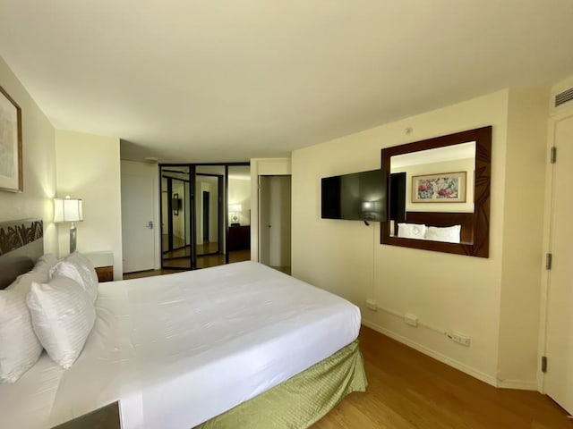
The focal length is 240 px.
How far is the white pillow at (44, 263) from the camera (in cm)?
177.3
